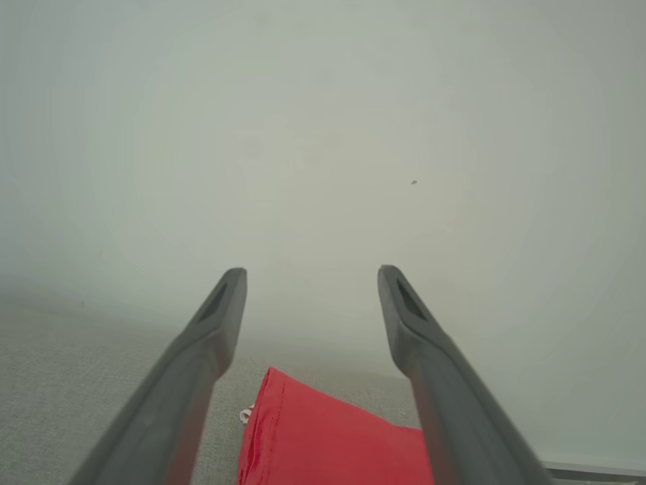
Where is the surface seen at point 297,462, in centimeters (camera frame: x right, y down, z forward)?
(-1.9, 15.6, 21.9)

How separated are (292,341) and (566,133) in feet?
1.469

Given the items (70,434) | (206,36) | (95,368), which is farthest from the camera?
(206,36)

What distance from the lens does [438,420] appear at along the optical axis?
0.064m

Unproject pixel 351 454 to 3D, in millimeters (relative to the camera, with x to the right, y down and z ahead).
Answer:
(22, 163, 239)

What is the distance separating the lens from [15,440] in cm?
20.9

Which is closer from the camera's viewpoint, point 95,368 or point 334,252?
point 95,368

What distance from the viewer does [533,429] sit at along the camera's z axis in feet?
1.822

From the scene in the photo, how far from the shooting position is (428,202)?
1.369 feet

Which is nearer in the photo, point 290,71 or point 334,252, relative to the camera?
point 290,71

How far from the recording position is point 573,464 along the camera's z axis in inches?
23.35

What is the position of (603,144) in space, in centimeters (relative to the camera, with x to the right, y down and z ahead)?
(34.1, -11.9, 39.3)

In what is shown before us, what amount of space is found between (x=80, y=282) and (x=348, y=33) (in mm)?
468

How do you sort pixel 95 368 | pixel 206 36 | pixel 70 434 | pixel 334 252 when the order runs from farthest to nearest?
1. pixel 334 252
2. pixel 206 36
3. pixel 95 368
4. pixel 70 434

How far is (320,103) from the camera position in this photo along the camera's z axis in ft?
1.243

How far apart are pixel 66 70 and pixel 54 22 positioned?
0.046 m

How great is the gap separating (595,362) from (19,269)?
883 mm

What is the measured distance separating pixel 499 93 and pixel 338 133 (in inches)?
7.33

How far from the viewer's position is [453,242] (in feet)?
1.430

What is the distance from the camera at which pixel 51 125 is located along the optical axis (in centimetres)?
38.0

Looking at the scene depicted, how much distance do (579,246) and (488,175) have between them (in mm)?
174

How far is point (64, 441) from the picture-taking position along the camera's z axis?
218 mm
